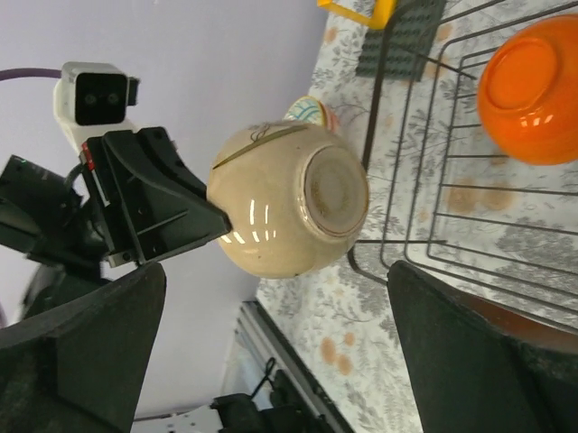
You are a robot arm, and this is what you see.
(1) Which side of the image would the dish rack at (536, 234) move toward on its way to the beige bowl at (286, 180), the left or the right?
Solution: Left
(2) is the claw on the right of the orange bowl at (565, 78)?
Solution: Nope
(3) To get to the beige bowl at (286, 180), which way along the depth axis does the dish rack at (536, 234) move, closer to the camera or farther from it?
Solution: Closer
